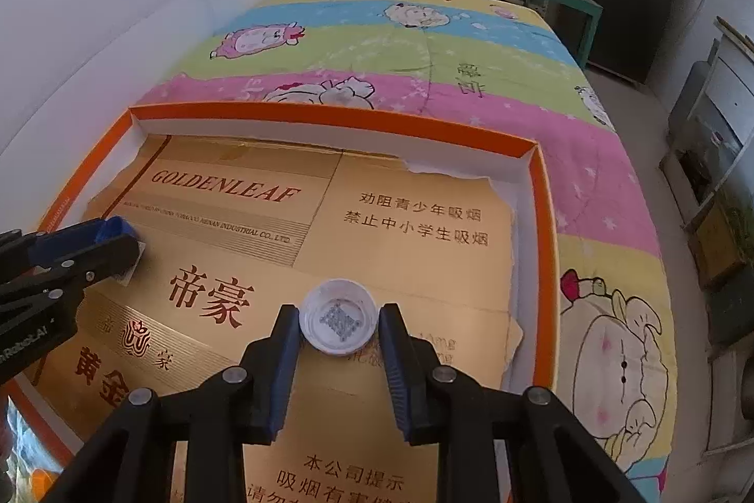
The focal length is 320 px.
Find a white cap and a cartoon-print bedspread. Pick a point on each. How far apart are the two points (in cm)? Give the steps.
White cap: pixel (338, 314), depth ~ 12.3 cm
Cartoon-print bedspread: pixel (462, 58), depth ~ 26.9 cm
Difference across the image ~ 23.8 cm
Depth difference = 26.9 - 12.3 = 14.6 cm
Total distance = sqrt(difference across the image**2 + depth difference**2) = sqrt(23.8**2 + 14.6**2) = 27.9 cm
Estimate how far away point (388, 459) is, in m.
0.102
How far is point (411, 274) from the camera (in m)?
0.145
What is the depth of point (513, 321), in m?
0.125
